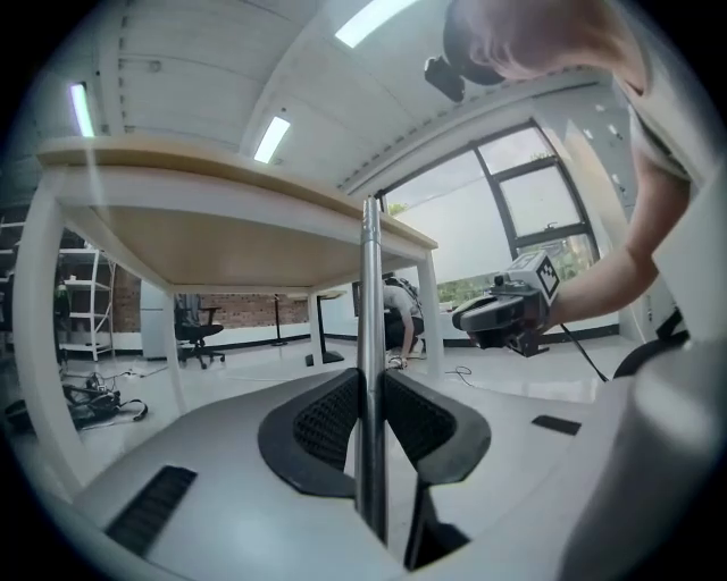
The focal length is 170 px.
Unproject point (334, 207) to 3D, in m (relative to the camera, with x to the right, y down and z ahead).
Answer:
(-0.058, -0.149, 0.290)

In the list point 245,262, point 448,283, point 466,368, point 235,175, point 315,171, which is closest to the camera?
point 235,175

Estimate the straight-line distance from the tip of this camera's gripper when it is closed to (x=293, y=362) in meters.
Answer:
1.993

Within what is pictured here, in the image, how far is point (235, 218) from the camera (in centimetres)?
18.8

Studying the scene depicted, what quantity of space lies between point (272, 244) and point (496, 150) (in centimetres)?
272.3

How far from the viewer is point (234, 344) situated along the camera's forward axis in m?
2.495

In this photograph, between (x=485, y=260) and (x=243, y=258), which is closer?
(x=243, y=258)

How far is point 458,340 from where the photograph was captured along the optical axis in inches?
65.28

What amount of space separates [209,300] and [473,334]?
3543 millimetres

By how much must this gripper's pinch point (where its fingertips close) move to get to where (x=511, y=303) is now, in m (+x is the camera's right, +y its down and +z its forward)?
(0.178, -0.035, 0.070)

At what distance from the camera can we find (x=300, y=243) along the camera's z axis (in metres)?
0.385

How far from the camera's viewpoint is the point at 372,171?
247.4 centimetres

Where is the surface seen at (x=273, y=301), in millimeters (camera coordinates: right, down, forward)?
(-1850, 243, 3151)

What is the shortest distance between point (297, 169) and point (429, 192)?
2.179 metres

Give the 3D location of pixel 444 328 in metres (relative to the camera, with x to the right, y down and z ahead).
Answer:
(0.866, 0.438, 1.776)

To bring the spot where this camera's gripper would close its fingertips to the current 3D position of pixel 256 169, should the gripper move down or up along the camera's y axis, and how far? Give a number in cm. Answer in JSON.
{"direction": "up", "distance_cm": 21.4}

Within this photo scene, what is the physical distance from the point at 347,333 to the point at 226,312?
2205 millimetres

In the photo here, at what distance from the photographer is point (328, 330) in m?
3.426

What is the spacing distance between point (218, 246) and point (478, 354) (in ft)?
6.027

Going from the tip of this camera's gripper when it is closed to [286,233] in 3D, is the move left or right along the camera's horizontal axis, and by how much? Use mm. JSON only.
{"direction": "left", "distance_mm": 167}

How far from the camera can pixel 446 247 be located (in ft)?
6.737

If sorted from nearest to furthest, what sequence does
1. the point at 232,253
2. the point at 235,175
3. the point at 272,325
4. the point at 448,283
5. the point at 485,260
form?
the point at 235,175
the point at 232,253
the point at 485,260
the point at 448,283
the point at 272,325

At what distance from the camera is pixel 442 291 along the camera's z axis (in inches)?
82.97

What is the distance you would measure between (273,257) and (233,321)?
305.4 cm

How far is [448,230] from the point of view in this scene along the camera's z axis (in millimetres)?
2036

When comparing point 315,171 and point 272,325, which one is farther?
point 272,325

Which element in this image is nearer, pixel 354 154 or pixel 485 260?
pixel 485 260
